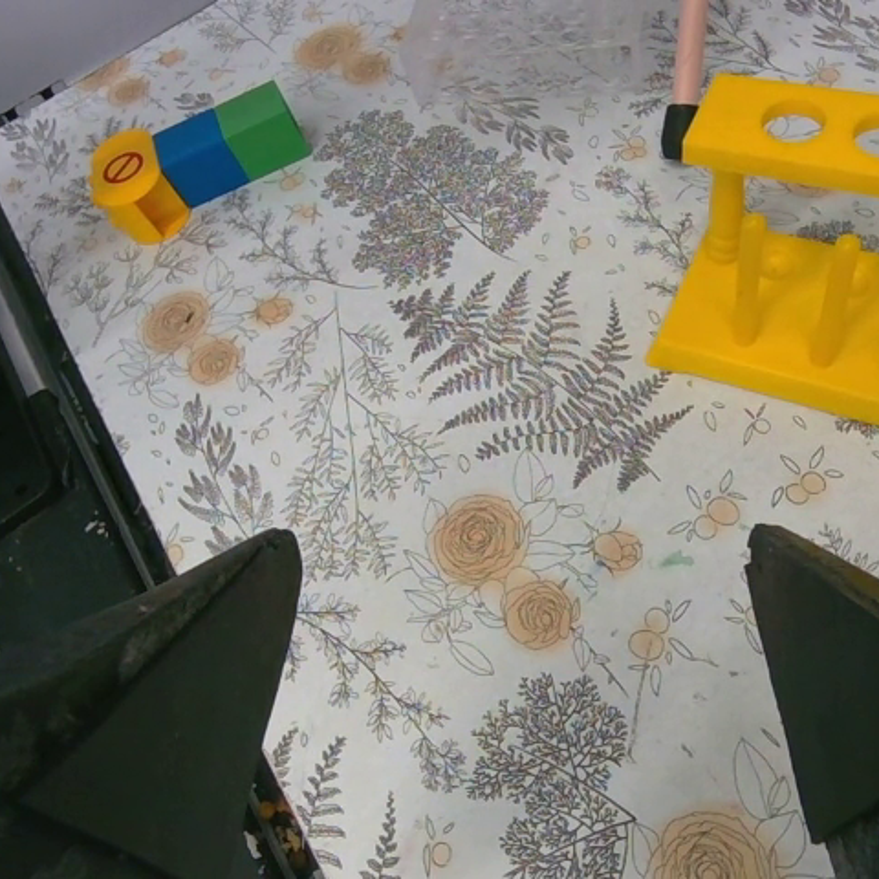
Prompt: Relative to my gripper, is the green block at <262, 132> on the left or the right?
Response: I'm going with left.

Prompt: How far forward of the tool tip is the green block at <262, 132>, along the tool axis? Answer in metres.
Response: Something like 0.331 m.

